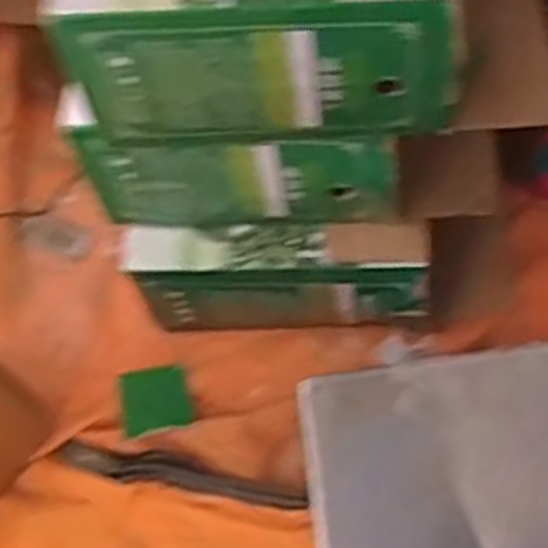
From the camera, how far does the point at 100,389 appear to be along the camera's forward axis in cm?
90.0

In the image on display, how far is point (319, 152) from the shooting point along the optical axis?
71.0cm

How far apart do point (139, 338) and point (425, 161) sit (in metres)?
0.348

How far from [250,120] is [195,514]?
0.371 m

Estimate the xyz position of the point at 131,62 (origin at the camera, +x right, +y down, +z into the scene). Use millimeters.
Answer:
(-93, -141, 604)

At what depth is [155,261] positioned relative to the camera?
82.0cm

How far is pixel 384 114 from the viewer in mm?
639

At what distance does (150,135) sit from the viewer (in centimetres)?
67.2

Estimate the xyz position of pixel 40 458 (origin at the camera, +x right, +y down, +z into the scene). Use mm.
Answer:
(-213, 169, 879)

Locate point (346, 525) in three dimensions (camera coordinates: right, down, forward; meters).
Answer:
(0.057, 0.192, 0.707)

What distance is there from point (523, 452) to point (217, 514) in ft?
0.913

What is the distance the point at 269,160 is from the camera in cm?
72.5

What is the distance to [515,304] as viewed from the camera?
2.906 feet

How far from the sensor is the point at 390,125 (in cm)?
65.1

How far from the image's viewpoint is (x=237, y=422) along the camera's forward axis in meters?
0.847

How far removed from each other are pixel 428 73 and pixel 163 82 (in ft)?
0.591
